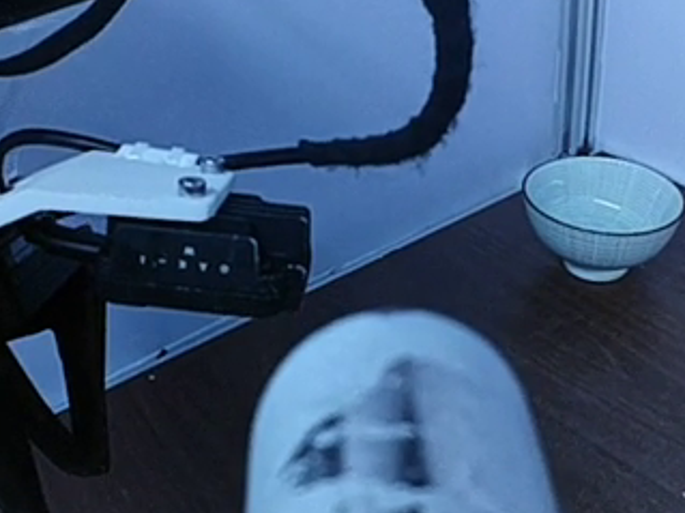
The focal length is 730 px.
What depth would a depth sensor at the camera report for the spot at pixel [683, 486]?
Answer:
0.330 m
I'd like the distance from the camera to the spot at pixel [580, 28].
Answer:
0.633 m
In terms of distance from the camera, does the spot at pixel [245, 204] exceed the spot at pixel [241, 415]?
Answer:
no
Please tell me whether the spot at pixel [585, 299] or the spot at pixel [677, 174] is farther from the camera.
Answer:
the spot at pixel [677, 174]
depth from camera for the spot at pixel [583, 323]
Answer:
0.448 m
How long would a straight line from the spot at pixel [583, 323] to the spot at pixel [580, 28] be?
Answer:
0.323 m
